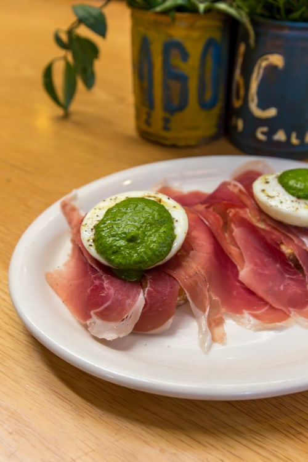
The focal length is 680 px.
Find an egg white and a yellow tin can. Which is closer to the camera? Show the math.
Egg white: at (121, 197), depth ≈ 38.8 cm
Yellow tin can: at (179, 76), depth ≈ 49.8 cm
Compare the depths: 38.8 < 49.8
Closer to the camera: egg white
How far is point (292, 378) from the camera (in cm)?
32.2
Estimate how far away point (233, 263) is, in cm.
38.8
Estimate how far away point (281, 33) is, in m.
0.456
